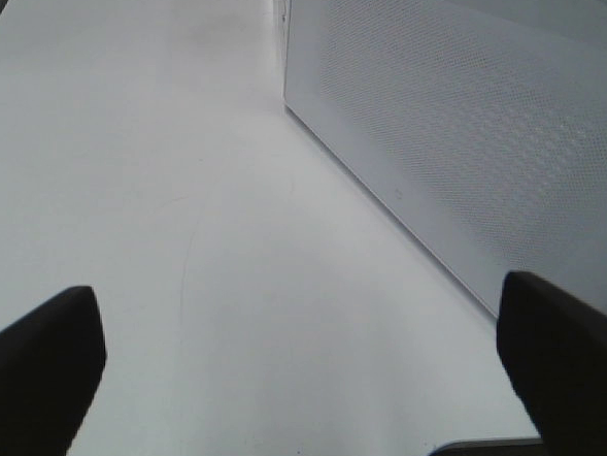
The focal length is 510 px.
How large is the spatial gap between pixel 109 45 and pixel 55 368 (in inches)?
22.47

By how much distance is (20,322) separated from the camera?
10.0 centimetres

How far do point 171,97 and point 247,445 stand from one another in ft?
1.184

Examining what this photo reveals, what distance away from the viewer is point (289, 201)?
0.462 metres

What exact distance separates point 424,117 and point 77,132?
0.335 m

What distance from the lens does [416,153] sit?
0.392 m

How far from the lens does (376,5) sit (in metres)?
0.362

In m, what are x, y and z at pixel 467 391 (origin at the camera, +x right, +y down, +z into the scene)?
(0.115, 0.115, 0.368)

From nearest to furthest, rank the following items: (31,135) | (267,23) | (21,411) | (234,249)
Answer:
1. (21,411)
2. (234,249)
3. (31,135)
4. (267,23)

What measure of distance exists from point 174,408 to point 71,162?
0.255m

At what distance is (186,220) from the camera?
44.0 centimetres

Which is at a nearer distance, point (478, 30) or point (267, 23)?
point (478, 30)

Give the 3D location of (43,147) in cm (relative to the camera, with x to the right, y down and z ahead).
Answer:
(-24.6, -7.7, 48.2)

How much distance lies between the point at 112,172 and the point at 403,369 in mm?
306

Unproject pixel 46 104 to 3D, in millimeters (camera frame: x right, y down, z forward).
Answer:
(-262, -126, 518)

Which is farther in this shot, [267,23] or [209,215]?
[267,23]

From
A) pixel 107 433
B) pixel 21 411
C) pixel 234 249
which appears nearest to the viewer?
pixel 21 411

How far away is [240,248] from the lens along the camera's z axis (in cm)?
42.7

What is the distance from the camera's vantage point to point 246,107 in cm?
53.8

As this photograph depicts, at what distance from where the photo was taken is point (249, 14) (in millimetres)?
651

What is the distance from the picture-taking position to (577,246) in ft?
0.994

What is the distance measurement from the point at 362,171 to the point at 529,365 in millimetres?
367

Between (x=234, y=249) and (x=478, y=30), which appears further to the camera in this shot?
(x=234, y=249)
